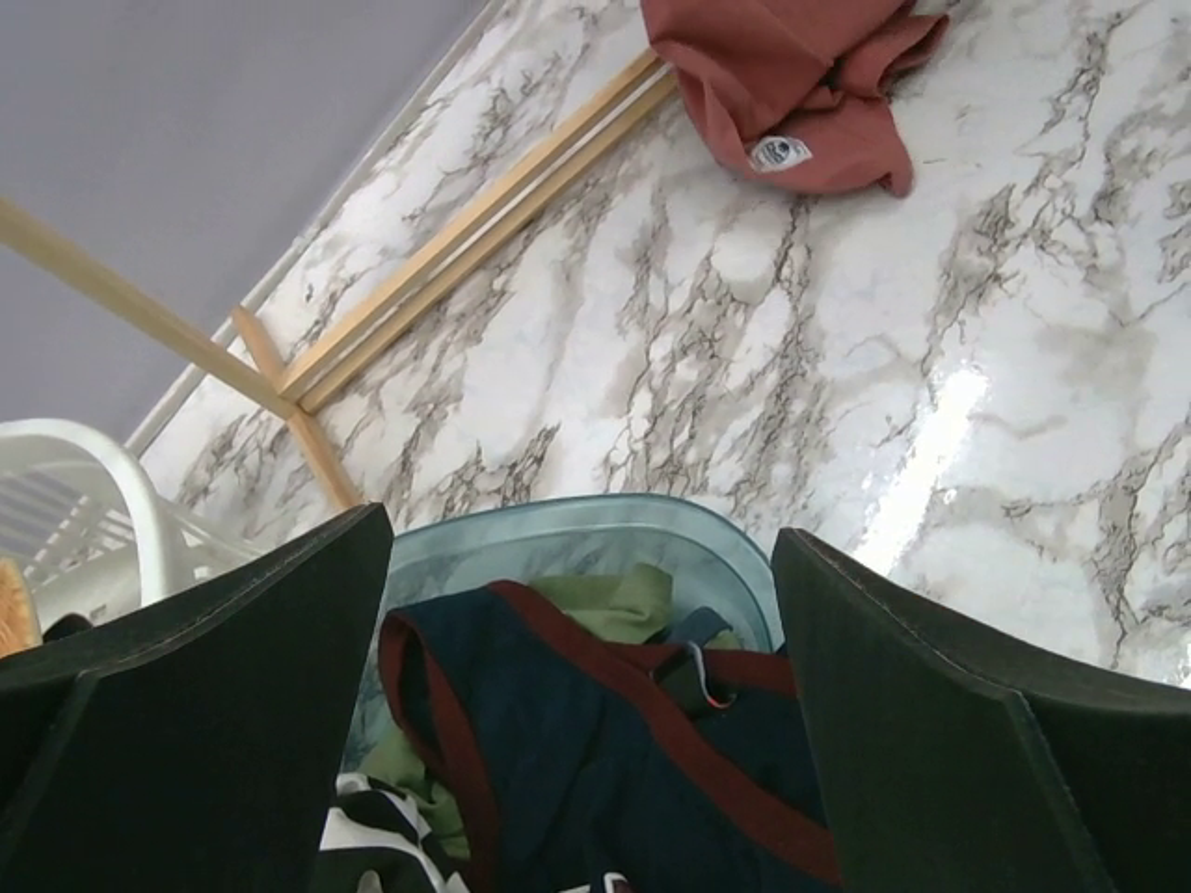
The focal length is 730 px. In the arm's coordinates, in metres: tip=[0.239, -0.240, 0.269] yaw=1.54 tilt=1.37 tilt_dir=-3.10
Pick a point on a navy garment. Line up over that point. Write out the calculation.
Navy garment: pixel (581, 776)
Where the gripper would land: (730, 689)
Error right in the picture ~ -0.072 m
Error up in the picture ~ -0.029 m
Picture right, in the arm's axes = (cos(yaw), sin(yaw)) = (cos(1.54), sin(1.54)) = (0.031, 1.000)
Picture up, in the arm's axes = (-sin(yaw), cos(yaw)) = (-1.000, 0.031)
Move = error right * picture right + error up * picture up = -0.072 * (0.031, 1.000) + (-0.029) * (-1.000, 0.031) = (0.027, -0.073) m
Goal = tip + move = (0.239, -0.240) + (0.027, -0.073) = (0.266, -0.313) m
Distance to move = sqrt(0.027**2 + (-0.073)**2) = 0.078 m
Already lined up (within 0.02 m)? 0.078 >= 0.02, so no
